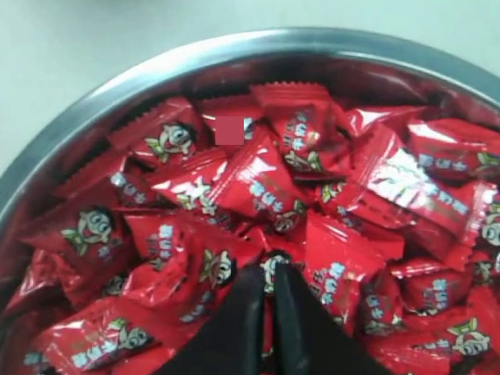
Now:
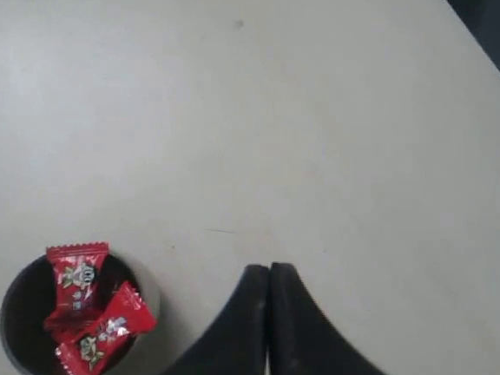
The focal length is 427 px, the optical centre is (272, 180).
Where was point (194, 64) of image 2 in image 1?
out of view
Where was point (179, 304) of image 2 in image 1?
out of view
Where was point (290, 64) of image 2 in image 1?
out of view
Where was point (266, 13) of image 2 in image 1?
out of view
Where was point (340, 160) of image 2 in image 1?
out of view
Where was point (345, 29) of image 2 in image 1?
out of view
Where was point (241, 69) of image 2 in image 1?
out of view
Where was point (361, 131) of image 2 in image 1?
out of view
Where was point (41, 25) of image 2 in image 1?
out of view
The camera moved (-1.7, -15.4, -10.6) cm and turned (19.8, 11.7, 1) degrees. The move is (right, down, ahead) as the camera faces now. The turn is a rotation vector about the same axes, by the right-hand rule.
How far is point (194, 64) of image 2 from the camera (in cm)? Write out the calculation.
In image 1: out of view, so can't triangulate
Depth ≈ 34.3 cm
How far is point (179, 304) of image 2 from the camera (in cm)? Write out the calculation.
In image 1: out of view, so can't triangulate
Depth ≈ 29.0 cm
